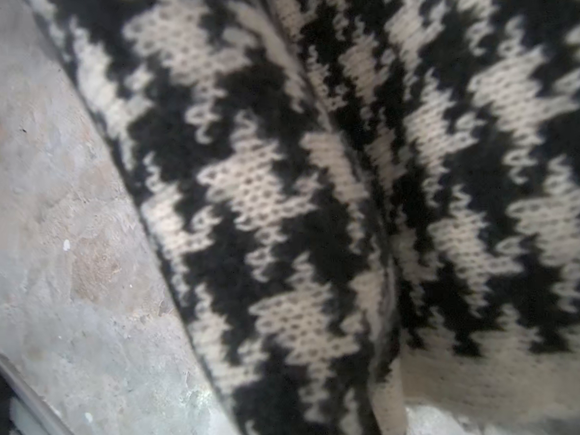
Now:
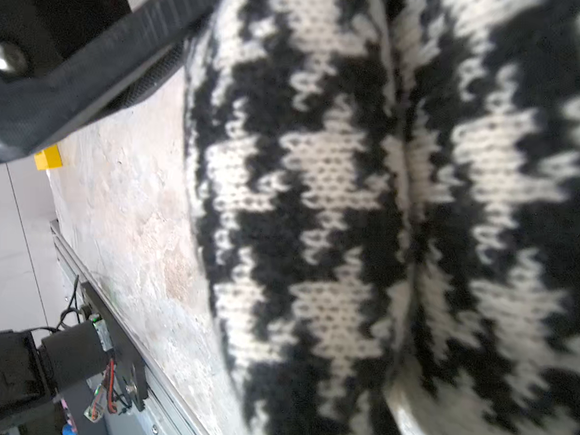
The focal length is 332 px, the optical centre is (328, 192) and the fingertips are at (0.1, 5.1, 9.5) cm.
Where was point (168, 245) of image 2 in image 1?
[86, 232]
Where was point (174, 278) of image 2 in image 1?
[88, 273]
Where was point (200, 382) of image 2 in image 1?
[106, 404]
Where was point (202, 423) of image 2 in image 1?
out of view
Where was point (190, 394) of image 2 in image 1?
[85, 424]
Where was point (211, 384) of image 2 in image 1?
[123, 404]
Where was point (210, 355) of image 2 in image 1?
[129, 366]
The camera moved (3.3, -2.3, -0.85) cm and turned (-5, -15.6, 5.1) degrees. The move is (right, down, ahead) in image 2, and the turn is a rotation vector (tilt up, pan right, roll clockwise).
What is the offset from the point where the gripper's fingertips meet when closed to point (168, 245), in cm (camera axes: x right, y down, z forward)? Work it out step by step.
Match in image 1: (86, 232)
Lens distortion: small
With the camera's turn undone = (86, 232) rotated by (5, 15.6, -5.1) degrees = (208, 214)
Shift in x = 208 − 168 = 40 px
Pixels from centre = 208 − 328 = -120 px
Depth = (focal length × move right − pixels from centre × move ahead) ÷ shift = (332 × 3.3 − (-120) × (-0.85)) ÷ 40 = (1095.6 − 102) ÷ 40 = 993.6 ÷ 40 = 24.8 cm
Right of the camera ≈ -12.0 cm
Down from the camera ≈ 3.7 cm
Offset = (right, down, depth) − fingertips = (-12.0, 3.7, 24.8) − (0.1, 5.1, 9.5) = (-12.1, -1.4, 15.3) cm
Is that point where the fingertips would close? no
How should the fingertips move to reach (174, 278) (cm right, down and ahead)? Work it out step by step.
Match in image 1: (88, 273)
Lens distortion: small
With the camera's turn undone = (88, 273) rotated by (5, 15.6, -5.1) degrees = (214, 248)
Shift in x = 214 − 174 = 40 px
Pixels from centre = 214 − 328 = -114 px
Depth = (focal length × move right − pixels from centre × move ahead) ÷ shift = (332 × 3.3 − (-114) × (-0.85)) ÷ 40 = (1095.6 − 96.9) ÷ 40 = 998.7 ÷ 40 = 25.0 cm
Right of the camera ≈ -11.6 cm
Down from the camera ≈ 6.0 cm
Offset = (right, down, depth) − fingertips = (-11.6, 6.0, 25.0) − (0.1, 5.1, 9.5) = (-11.7, 0.9, 15.5) cm
Is that point where the fingertips would close? no
